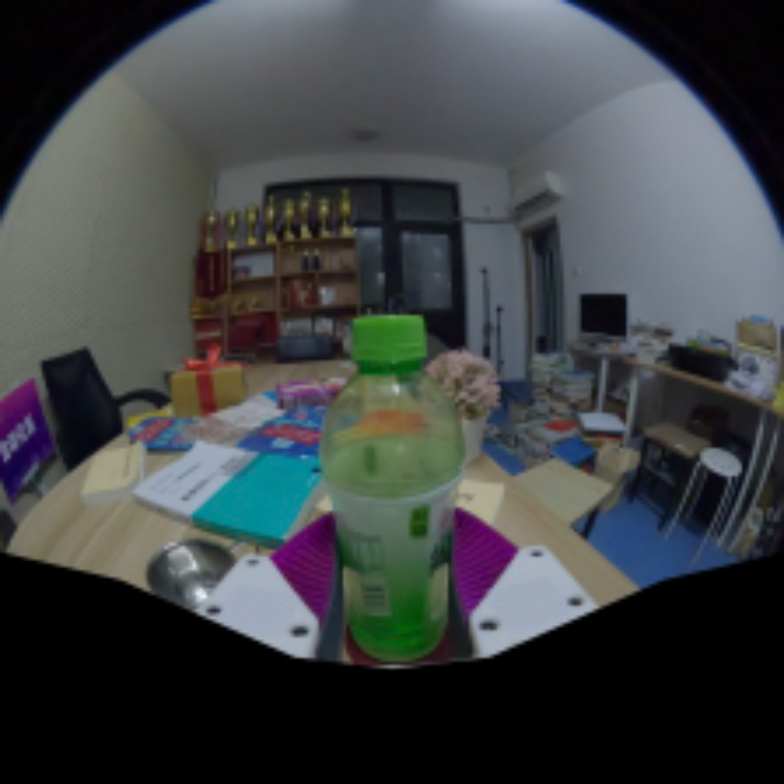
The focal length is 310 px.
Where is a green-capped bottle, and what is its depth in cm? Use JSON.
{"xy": [393, 446], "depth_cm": 9.1}
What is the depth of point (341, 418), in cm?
9.9
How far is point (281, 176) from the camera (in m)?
2.607
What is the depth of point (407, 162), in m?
2.802
